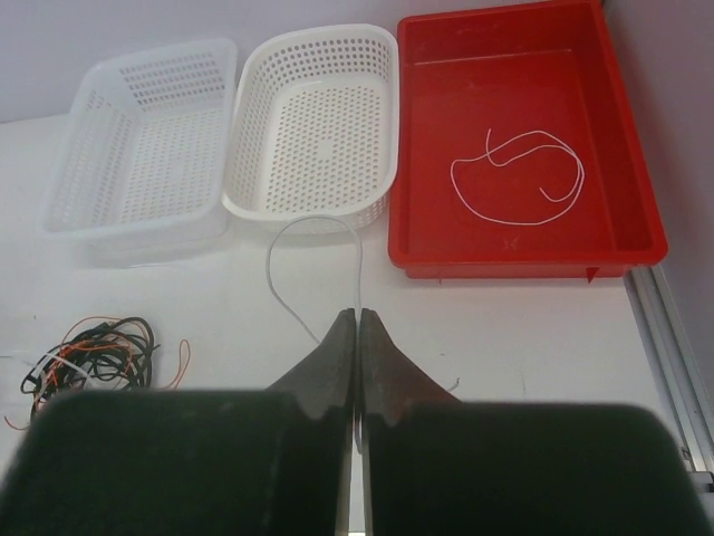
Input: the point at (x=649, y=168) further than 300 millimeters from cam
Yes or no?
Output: yes
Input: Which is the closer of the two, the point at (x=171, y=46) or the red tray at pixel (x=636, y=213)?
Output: red tray at pixel (x=636, y=213)
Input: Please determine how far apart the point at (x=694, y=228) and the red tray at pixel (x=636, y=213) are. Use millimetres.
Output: 63
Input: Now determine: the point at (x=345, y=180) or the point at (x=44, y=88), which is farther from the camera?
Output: point at (x=44, y=88)
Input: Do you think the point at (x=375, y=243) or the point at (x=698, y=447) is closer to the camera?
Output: point at (x=698, y=447)
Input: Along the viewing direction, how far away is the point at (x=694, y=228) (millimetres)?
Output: 482
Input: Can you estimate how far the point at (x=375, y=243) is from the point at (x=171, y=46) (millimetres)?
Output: 483
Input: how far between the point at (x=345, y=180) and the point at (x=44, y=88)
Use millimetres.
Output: 606
